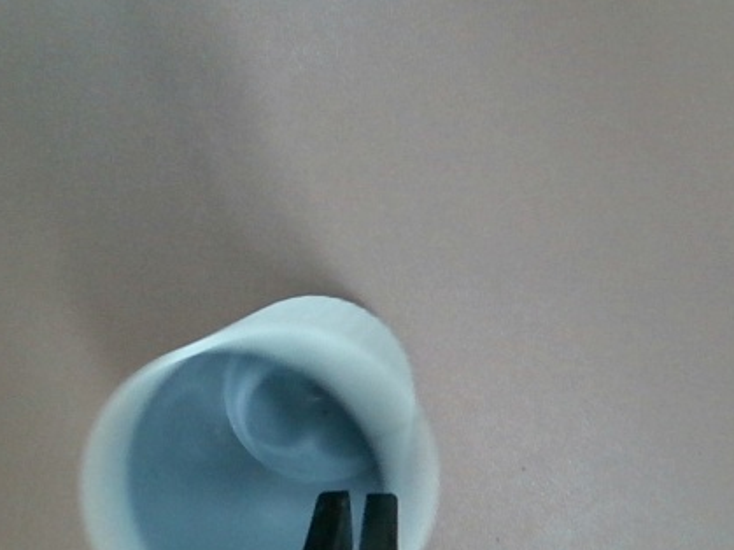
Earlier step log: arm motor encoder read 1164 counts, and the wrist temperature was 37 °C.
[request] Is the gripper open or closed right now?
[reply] The two dark fingertips are close together with only a narrow gap between them, so it is nearly closed.
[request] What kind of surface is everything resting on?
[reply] It is a plain, smooth-looking surface in a greyish-brown colour.
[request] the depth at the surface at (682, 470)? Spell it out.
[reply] twenty-seven centimetres
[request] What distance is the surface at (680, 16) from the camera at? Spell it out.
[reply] twenty-seven centimetres
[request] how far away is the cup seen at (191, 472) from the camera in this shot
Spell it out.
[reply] twenty-three centimetres
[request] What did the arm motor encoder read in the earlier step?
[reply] 1164 counts
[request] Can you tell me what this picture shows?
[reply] A pale, whitish cup seen from above on a plain greyish-brown surface, with two dark gripper fingertips at the bottom edge of the view.
